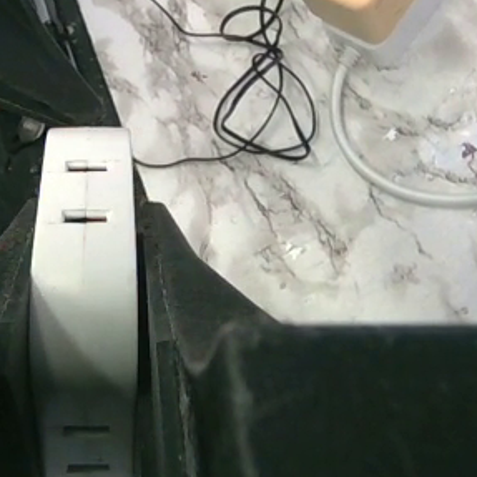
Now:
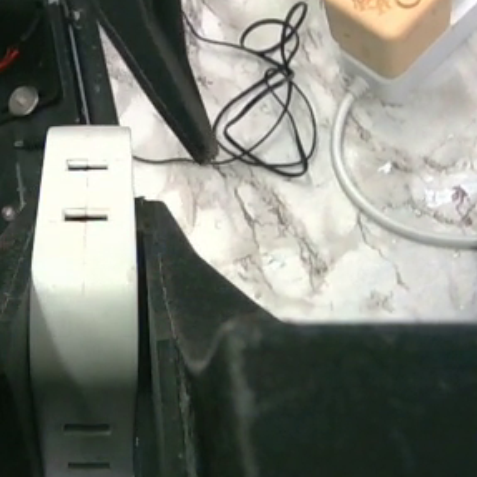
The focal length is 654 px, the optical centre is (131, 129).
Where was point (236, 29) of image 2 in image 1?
[220, 17]
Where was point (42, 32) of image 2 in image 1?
[37, 54]
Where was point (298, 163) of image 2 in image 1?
[300, 146]
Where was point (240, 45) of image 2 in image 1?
[223, 35]
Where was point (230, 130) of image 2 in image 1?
[228, 122]
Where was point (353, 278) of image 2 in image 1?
[374, 254]
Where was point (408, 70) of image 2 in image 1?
[394, 31]
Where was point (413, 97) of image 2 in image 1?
[407, 56]
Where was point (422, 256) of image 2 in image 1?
[441, 221]
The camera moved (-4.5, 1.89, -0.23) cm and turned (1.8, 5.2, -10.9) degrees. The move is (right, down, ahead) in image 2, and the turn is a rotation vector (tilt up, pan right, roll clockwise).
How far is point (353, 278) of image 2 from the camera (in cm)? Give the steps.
In image 1: (374, 254)
Lens distortion: small
Without the rotation = (374, 254) rotated by (-1.8, -5.2, 10.9) degrees = (281, 309)
Disparity in x = 281 - 353 = -72 px
Pixels from centre = 281 - 131 = 150 px
Depth = (focal length * move right - pixels from centre * move ahead) / disparity = (654 * (-4.5) - 150 * (-0.23)) / (-72) = (-2943 - (-34.5)) / (-72) = -2908.5 / (-72) = 40.4 cm
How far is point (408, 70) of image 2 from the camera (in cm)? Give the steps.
In image 1: (394, 31)
Lens distortion: small
Without the rotation = (394, 31) rotated by (-1.8, -5.2, 10.9) degrees = (338, 99)
Disparity in x = 338 - 408 = -70 px
Pixels from centre = 338 - 131 = 207 px
Depth = (focal length * move right - pixels from centre * move ahead) / disparity = (654 * (-4.5) - 207 * (-0.23)) / (-70) = (-2943 - (-47.61)) / (-70) = -2895.39 / (-70) = 41.4 cm
